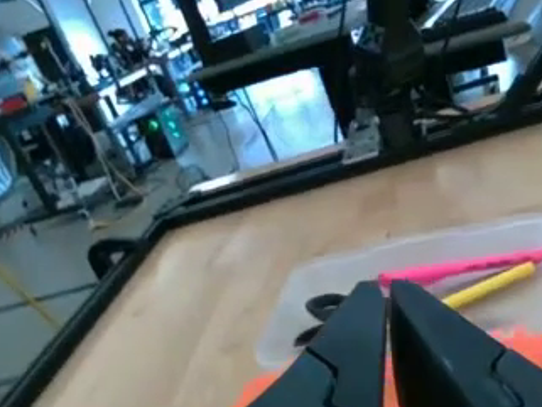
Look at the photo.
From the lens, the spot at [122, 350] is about 22 in away.
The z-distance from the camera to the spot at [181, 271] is 27 in.
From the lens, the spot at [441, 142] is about 28 in away.
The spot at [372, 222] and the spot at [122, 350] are 11 in apart.
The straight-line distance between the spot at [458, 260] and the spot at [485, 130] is 12 in.
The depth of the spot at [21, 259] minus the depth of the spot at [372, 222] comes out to 138 in.
